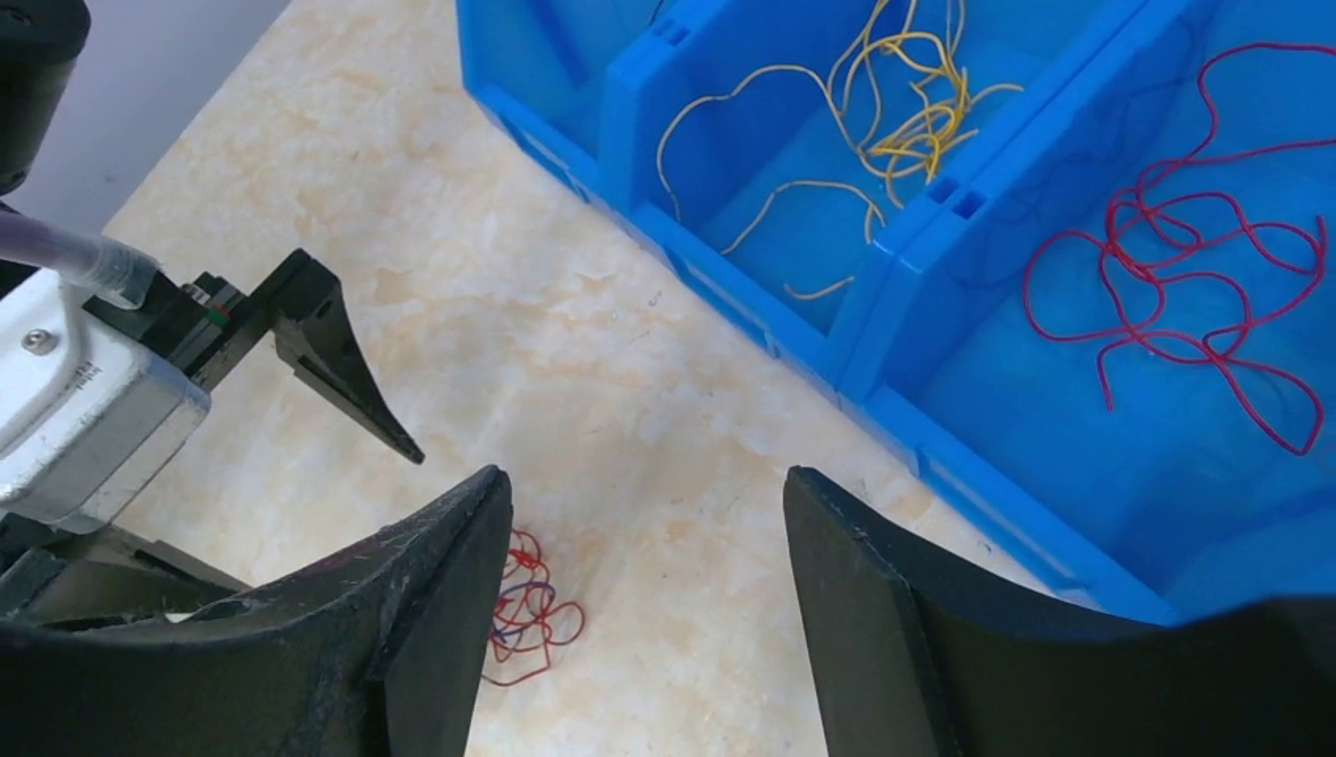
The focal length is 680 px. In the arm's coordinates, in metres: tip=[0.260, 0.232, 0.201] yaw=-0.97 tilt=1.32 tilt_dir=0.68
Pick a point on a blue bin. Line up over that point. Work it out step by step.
Blue bin: pixel (1152, 505)
Where the gripper would land: (776, 597)
Offset right in the picture: about 0.159 m
Offset up in the picture: about 0.029 m
Picture right, in the arm's axes = (cos(yaw), sin(yaw)) = (cos(-0.97), sin(-0.97)) = (0.565, -0.825)
Picture up, in the arm's axes = (-sin(yaw), cos(yaw)) = (0.825, 0.565)
Move = offset right * picture right + offset up * picture up = 0.159 * (0.565, -0.825) + 0.029 * (0.825, 0.565) = (0.114, -0.115) m
Target = tip + move = (0.260, 0.232) + (0.114, -0.115) = (0.374, 0.117) m
Distance to move = sqrt(0.114^2 + (-0.115)^2) = 0.162 m
Already lined up (within 0.02 m)? 0.162 >= 0.02, so no
